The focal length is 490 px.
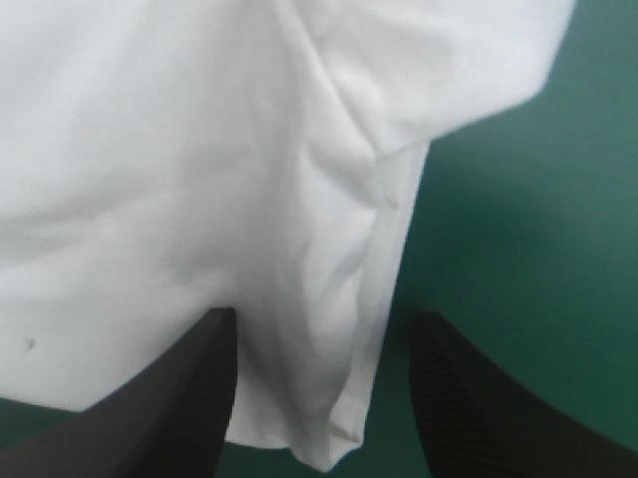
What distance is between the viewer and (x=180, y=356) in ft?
0.307

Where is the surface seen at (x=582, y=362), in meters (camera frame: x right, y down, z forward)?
(0.068, 0.038, 0.128)

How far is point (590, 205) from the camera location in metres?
0.113

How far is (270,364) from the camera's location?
121 mm

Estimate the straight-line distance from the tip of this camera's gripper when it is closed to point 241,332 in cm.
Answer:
2.1

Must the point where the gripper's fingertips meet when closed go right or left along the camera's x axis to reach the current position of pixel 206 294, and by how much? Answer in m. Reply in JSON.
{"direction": "left", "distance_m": 0.029}

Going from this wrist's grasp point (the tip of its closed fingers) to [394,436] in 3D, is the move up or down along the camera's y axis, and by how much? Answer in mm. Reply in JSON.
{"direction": "down", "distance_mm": 30}

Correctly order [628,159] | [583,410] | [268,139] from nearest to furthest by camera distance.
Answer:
[268,139], [628,159], [583,410]

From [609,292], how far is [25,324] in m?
0.145

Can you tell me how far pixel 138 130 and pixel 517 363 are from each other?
0.110m

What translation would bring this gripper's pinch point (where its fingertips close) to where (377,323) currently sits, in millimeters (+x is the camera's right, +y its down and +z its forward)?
(14, -5, 3)

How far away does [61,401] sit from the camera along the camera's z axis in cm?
13.3

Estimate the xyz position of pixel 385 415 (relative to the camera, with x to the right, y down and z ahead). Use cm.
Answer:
(1.9, 5.5, 13.7)

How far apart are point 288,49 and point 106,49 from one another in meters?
0.050

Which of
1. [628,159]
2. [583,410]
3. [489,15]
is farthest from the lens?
[583,410]

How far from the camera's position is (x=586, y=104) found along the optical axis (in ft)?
0.344

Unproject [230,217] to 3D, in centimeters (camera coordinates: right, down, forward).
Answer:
(-2.0, 0.0, 11.5)

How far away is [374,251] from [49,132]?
7.7cm

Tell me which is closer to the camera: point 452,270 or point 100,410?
point 100,410

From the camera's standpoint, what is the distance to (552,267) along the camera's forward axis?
0.389ft

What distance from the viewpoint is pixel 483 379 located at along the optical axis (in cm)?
8.7

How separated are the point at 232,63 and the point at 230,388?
2.86 inches

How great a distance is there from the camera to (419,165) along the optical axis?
10.9cm

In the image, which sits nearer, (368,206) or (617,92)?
(368,206)

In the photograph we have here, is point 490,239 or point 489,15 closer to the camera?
point 489,15

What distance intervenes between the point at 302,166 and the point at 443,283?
0.197 feet

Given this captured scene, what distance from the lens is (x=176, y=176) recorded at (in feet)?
0.364
